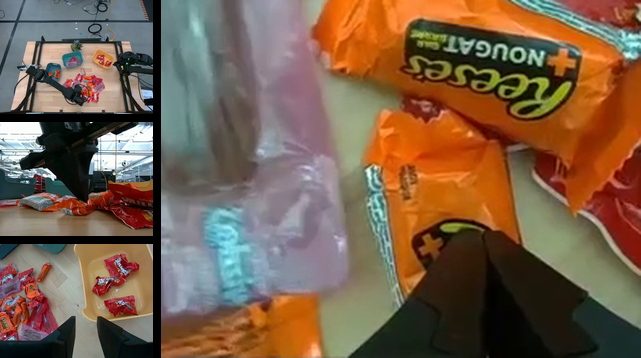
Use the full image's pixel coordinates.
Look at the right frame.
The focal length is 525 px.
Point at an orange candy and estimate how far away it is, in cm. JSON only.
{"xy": [436, 184], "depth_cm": 10.7}
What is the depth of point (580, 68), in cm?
10.2
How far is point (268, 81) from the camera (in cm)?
11.3
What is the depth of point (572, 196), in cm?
11.4
